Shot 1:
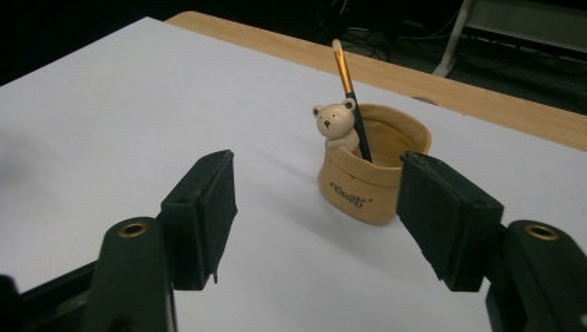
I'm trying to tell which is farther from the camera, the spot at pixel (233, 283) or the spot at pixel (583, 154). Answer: the spot at pixel (583, 154)
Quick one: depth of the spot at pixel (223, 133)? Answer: about 359 mm
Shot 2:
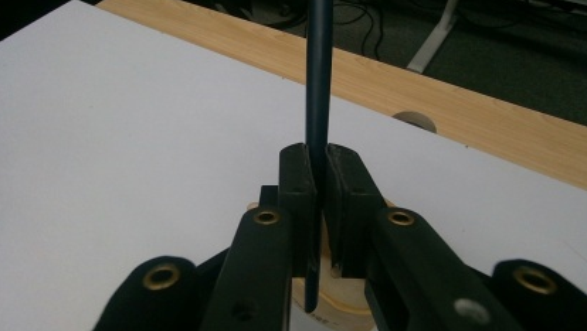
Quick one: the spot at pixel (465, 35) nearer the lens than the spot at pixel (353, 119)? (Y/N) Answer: N
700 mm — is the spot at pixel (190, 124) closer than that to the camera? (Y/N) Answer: Y
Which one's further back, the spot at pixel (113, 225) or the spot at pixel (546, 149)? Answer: the spot at pixel (546, 149)
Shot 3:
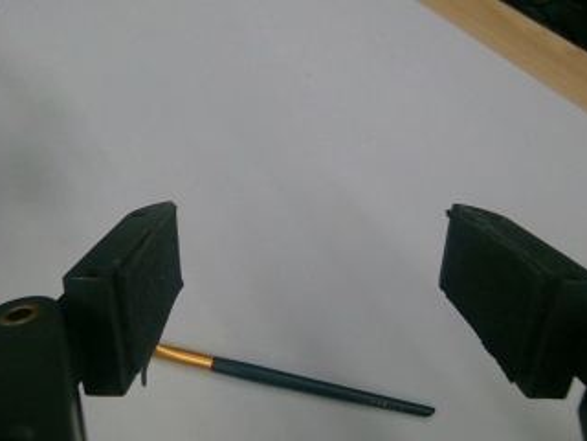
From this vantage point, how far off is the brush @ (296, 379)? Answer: about 193 mm
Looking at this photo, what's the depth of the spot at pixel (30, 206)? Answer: about 238 mm
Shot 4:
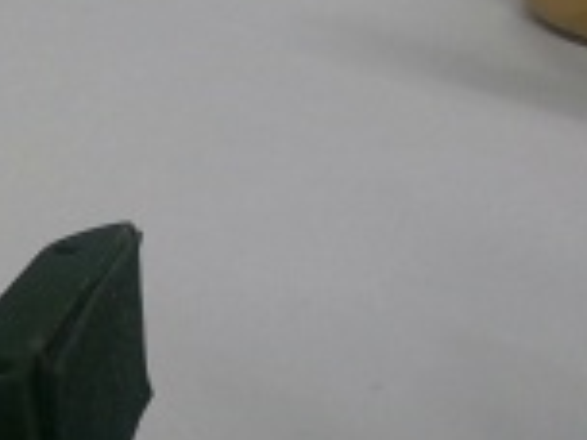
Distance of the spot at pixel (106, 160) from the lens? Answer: about 244 mm
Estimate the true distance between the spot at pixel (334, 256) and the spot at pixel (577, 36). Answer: about 111 mm
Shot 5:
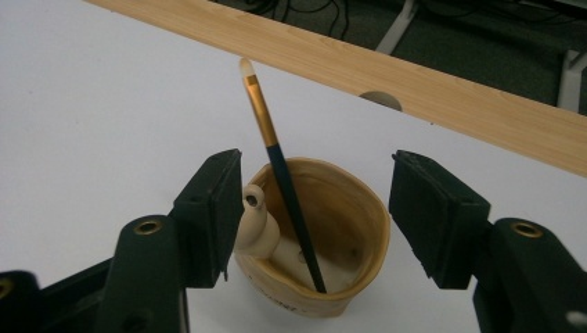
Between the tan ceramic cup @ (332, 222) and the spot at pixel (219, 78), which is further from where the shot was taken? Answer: the spot at pixel (219, 78)
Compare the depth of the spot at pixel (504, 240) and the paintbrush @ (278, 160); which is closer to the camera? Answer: the spot at pixel (504, 240)
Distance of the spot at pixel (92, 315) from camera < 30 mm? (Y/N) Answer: N
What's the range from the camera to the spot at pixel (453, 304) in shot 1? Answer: about 219 mm
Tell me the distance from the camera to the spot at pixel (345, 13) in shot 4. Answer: about 282 mm
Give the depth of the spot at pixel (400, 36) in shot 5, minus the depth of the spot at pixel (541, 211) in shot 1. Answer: 1272 mm
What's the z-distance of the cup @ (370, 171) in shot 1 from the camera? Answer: about 215 mm
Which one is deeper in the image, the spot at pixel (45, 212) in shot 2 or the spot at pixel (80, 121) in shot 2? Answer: the spot at pixel (80, 121) in shot 2
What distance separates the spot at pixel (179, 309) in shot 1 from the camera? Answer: about 231 mm
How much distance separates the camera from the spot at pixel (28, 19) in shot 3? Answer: about 322 mm
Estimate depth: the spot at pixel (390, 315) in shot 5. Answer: about 194 mm
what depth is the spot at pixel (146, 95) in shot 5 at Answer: about 300 mm
